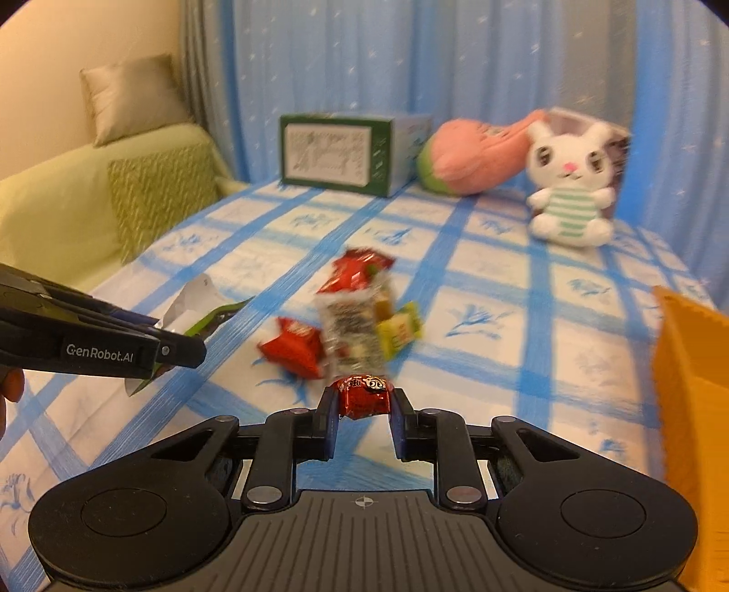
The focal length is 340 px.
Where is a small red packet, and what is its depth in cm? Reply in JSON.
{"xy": [363, 393], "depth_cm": 13.8}
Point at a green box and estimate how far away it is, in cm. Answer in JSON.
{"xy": [358, 153], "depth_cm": 48.8}
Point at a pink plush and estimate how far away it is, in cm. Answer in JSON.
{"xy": [472, 157], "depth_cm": 47.0}
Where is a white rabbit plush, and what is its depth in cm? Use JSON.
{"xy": [573, 167], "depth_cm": 35.7}
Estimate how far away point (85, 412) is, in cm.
19.4
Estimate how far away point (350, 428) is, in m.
0.208
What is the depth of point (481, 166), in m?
0.484
